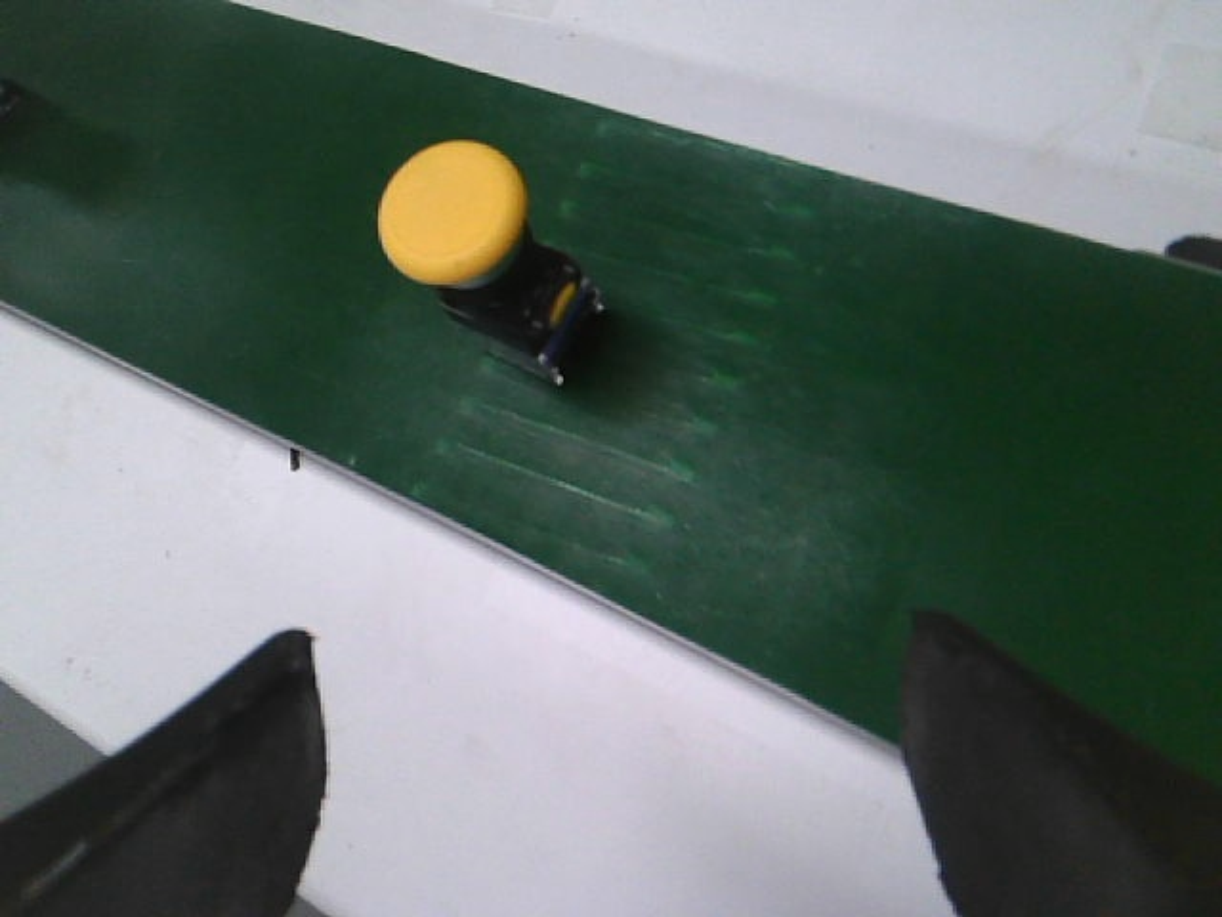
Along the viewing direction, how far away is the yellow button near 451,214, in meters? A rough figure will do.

It's 0.22 meters away.

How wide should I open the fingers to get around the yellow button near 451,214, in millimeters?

It's about 37 millimeters across.

